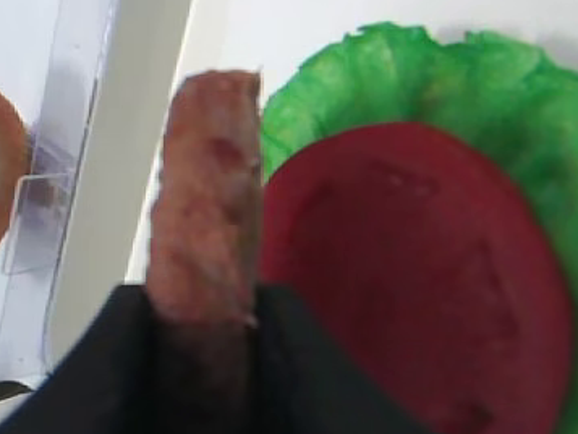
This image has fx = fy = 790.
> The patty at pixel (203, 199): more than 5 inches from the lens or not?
nope
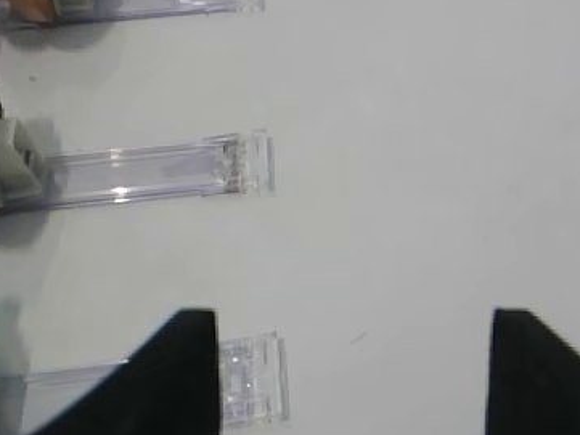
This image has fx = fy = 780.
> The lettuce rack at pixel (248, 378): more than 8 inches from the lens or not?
yep
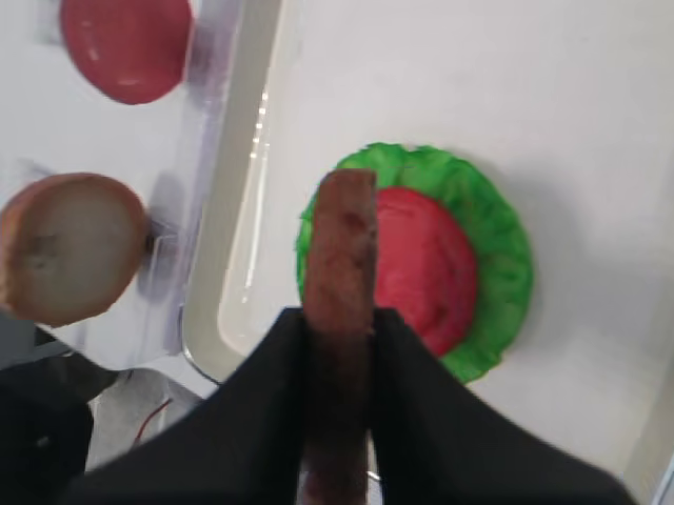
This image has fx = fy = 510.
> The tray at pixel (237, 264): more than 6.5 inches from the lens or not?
yep
